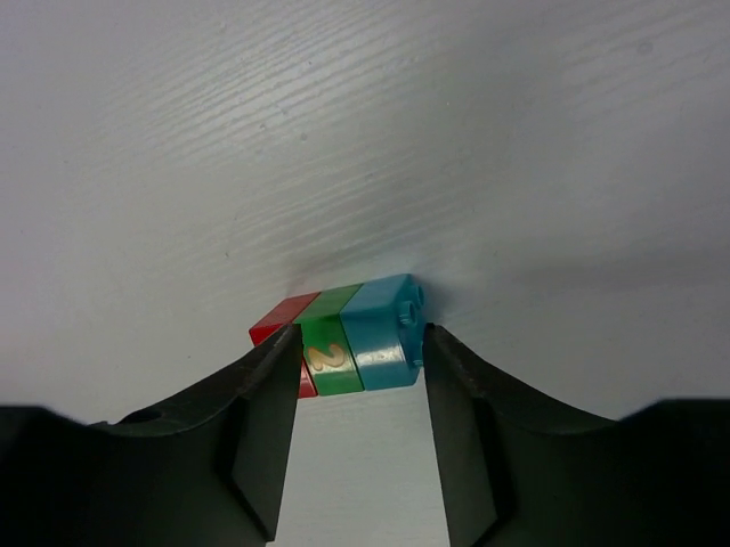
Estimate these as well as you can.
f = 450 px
Operator: Which way is the green brick at (327, 353) from the gripper, left or right?
Robot: left
Operator: Sideways adjustment for the blue brick at (383, 321)? (in cm) Positive means right.
Robot: 0.8
